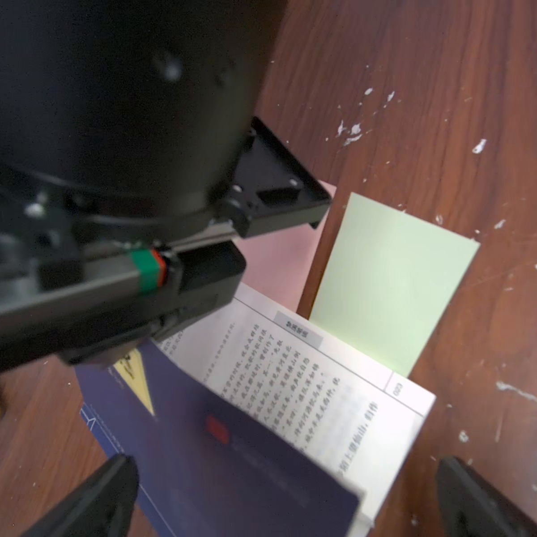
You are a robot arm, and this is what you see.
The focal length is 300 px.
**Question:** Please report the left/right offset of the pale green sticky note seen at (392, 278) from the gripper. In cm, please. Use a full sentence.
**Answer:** Relative to the jaws, the side-to-side position of the pale green sticky note seen at (392, 278) is 5.1 cm right.

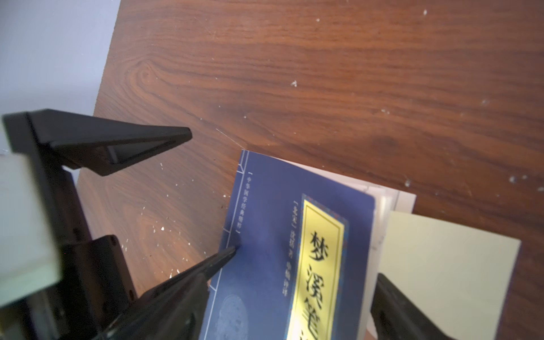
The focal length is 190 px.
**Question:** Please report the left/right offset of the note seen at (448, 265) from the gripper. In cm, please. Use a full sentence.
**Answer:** Relative to the jaws, the side-to-side position of the note seen at (448, 265) is 8.8 cm right.

